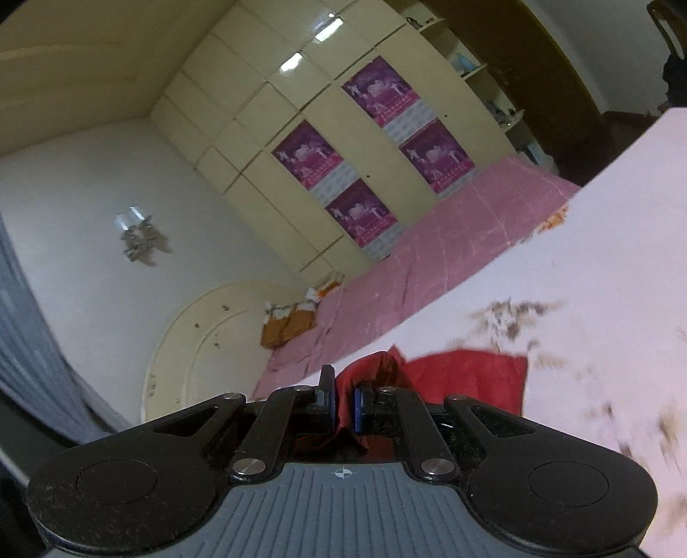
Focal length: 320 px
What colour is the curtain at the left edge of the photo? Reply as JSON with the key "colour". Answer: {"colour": "blue-grey"}
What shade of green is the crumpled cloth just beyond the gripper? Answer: It's red, not green.
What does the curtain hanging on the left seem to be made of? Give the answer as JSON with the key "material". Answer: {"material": "fabric"}
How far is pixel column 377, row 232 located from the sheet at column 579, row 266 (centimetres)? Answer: 217 centimeters
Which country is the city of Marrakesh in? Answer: Morocco
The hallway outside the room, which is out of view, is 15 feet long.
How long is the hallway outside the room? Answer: The hallway outside the room is 15 feet long.
